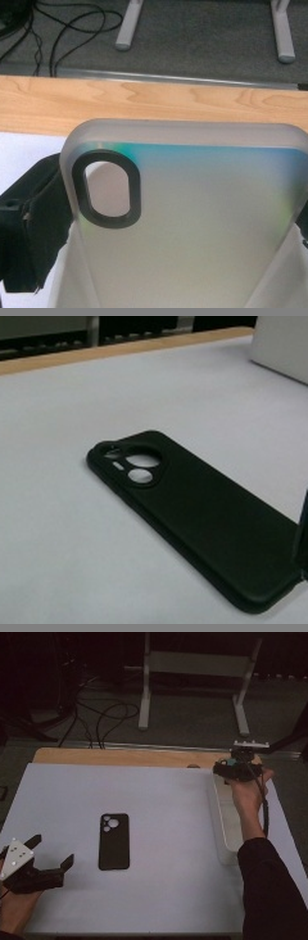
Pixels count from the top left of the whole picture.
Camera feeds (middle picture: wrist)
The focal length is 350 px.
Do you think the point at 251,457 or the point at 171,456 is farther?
the point at 251,457

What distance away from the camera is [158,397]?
1.289 feet

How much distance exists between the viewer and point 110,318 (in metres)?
2.394

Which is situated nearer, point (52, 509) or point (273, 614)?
point (273, 614)

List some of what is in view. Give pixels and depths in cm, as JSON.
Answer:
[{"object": "black phone case", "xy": [195, 514], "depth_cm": 23.5}]

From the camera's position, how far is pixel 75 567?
196 mm

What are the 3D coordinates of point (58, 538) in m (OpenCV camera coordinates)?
(-0.059, 0.043, 0.210)

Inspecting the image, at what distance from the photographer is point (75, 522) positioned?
224 millimetres

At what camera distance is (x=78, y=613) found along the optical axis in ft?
0.571

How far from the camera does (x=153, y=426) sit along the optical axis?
33.9 cm

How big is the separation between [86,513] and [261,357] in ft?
1.203

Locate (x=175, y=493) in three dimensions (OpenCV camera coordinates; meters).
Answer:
(0.014, 0.016, 0.249)

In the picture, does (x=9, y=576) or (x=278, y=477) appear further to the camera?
(x=278, y=477)

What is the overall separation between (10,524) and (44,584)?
5.2 centimetres

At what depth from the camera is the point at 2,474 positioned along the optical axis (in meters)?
0.251

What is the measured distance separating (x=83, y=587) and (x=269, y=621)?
98 mm

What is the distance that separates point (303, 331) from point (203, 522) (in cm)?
31.9

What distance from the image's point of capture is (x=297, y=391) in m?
0.449
